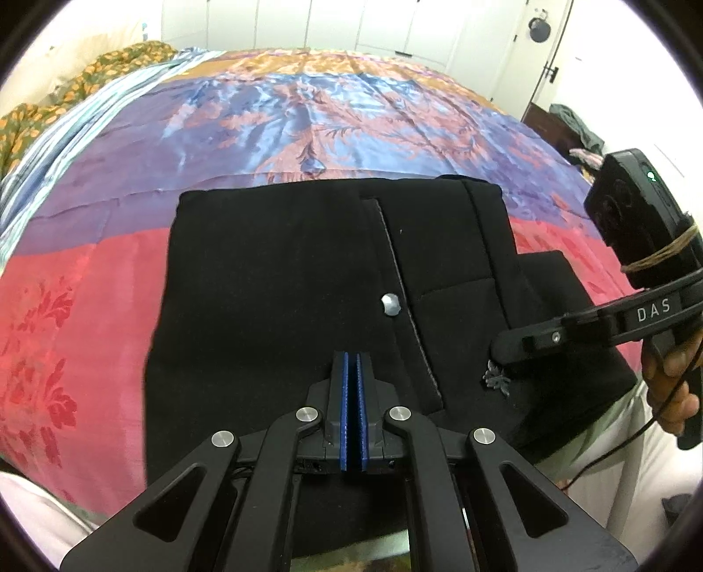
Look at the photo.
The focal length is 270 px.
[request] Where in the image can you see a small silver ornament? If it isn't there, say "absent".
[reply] 496,379
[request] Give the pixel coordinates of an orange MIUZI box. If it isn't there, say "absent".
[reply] absent
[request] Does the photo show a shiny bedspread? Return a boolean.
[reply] True
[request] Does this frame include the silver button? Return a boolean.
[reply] True
